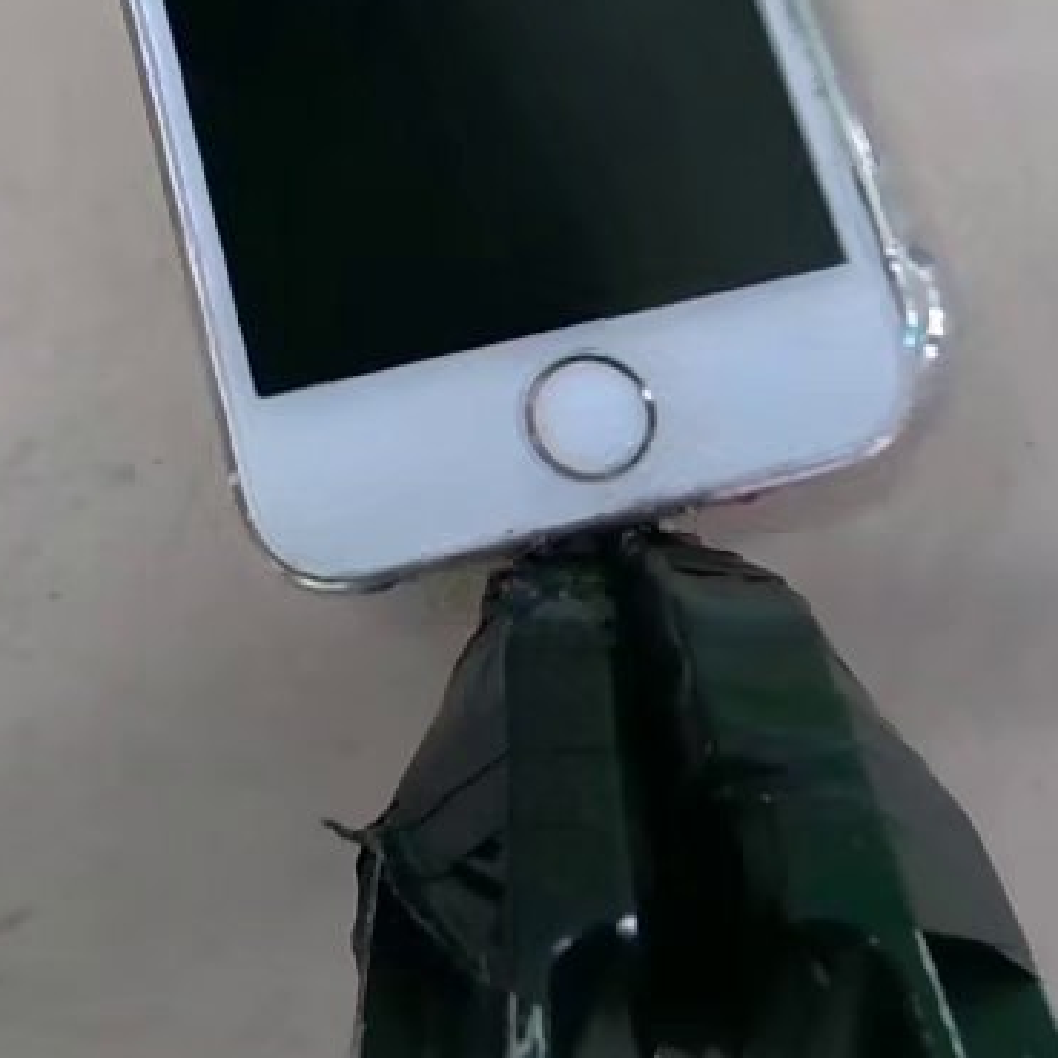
[request] What's the grasp width for the round home button at pixel [592, 414]? Round it.
[reply] 1 cm
[request] What's the distance from my viewpoint to the round home button at pixel [592, 414]? Round it.
[reply] 10 cm
